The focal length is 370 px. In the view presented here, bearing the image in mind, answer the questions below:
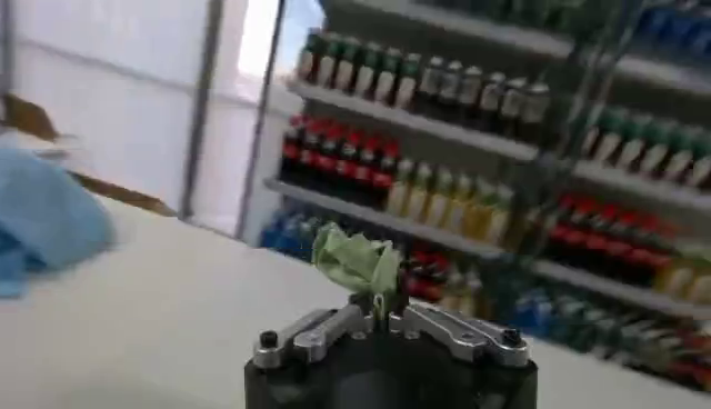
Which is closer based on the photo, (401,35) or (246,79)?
(401,35)

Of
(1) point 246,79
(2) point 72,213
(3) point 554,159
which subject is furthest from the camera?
(1) point 246,79

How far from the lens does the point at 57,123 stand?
7.123 feet

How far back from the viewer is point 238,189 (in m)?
2.073

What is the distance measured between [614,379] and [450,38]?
1.189 m

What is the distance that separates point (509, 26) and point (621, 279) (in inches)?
37.65

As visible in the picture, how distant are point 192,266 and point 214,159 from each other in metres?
1.654

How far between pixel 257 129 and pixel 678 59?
139.5cm

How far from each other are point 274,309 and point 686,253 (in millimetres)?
1422

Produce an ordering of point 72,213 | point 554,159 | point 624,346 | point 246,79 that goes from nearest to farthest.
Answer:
point 72,213 → point 554,159 → point 624,346 → point 246,79

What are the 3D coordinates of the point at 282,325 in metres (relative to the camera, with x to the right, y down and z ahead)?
(-0.096, 0.150, 0.474)

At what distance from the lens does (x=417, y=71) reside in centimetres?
126.4

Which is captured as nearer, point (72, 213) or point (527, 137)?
point (72, 213)

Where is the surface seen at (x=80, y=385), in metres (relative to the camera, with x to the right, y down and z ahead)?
(-0.242, 0.154, 0.319)

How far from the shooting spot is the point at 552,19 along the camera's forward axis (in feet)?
3.948

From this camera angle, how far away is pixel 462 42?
136.9 cm

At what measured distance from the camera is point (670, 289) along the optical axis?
49.30 inches

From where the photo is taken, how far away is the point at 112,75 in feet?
6.751

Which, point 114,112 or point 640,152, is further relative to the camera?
point 114,112

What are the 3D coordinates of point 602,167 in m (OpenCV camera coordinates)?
(0.828, -0.142, 1.224)

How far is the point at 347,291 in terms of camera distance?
23.57 inches

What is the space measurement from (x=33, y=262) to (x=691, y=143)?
1.685 m

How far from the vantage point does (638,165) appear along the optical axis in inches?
48.26
